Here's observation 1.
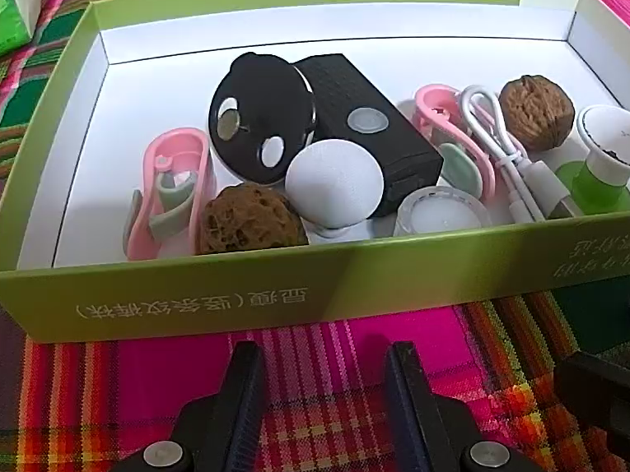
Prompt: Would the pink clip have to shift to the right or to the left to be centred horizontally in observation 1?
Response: right

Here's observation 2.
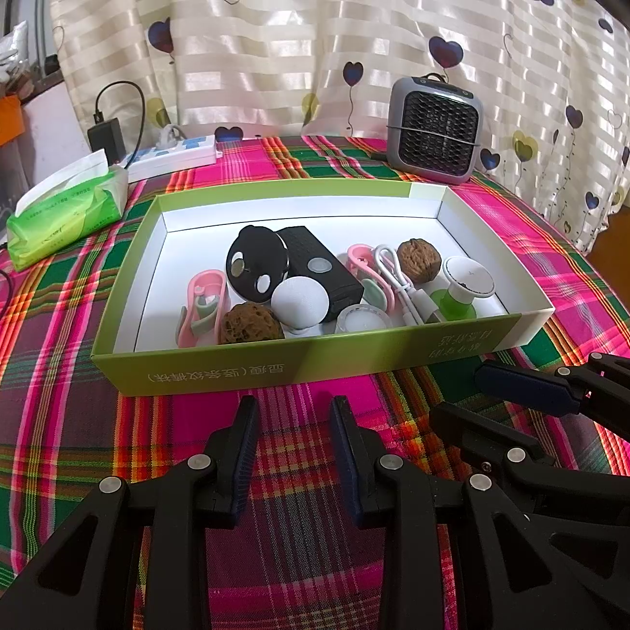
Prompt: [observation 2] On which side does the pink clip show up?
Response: left

